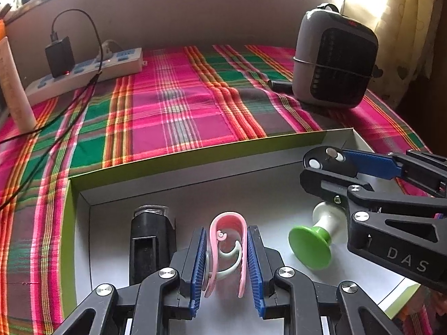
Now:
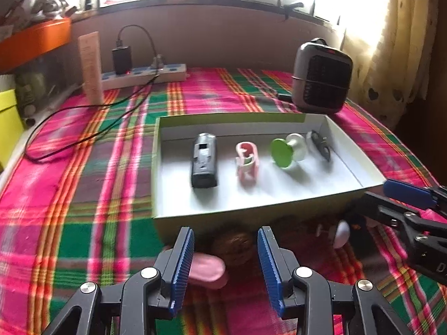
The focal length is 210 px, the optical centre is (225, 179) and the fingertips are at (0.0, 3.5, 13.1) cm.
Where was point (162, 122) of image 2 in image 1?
[77, 184]
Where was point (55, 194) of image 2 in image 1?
out of view
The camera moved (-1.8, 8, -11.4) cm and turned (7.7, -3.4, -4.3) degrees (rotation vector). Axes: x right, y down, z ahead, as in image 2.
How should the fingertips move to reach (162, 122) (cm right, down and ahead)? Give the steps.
Match in image 1: (77, 184)
Lens distortion: large, but it mostly cancels out here
With the camera's turn undone = (77, 184) rotated by (-7.7, 3.4, 4.3) degrees = (93, 201)
Disparity in y = 201 - 122 = 79 px
Pixels from centre = 201 - 179 = 22 px
Depth = (focal length · move down - pixels from centre · move ahead) / disparity = (210 · 8 - 22 · (-11.4)) / 79 = (1680 - (-250.8)) / 79 = 1930.8 / 79 = 24.4 cm
Right of the camera ≈ -7.7 cm
Down from the camera ≈ -6.9 cm
Offset = (right, down, depth) - fingertips = (-7.7, -6.9, 24.4) - (0.0, 3.5, 13.1) = (-7.7, -10.4, 11.3) cm
If I closed now, would that point be between the fingertips? no
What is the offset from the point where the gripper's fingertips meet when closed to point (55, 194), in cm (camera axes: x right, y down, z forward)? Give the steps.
Match in image 1: out of view, so can't triangulate
Estimated depth ≈ 17.9 cm
Right of the camera ≈ -19.1 cm
Down from the camera ≈ 1.7 cm
Offset = (right, down, depth) - fingertips = (-19.1, 1.7, 17.9) - (0.0, 3.5, 13.1) = (-19.1, -1.8, 4.8) cm
If I closed now, would that point be between the fingertips? no
